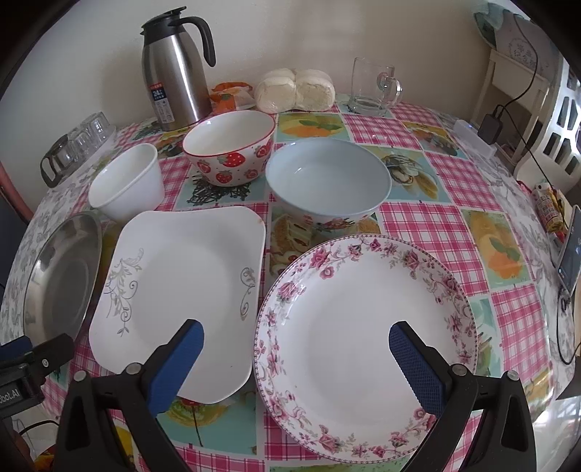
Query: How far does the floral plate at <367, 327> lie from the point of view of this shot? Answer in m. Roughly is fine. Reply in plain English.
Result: The range from the camera to the floral plate at <367, 327> is 0.17 meters.
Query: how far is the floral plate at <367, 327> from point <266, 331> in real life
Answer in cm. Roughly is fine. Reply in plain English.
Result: The straight-line distance between point <266, 331> and the floral plate at <367, 327> is 8 centimeters.
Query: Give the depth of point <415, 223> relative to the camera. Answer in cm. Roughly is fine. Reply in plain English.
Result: From where the picture was taken, point <415, 223> is about 22 centimeters away.
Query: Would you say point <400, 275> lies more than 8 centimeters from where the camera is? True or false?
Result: True.
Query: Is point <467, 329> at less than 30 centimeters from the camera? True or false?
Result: True.
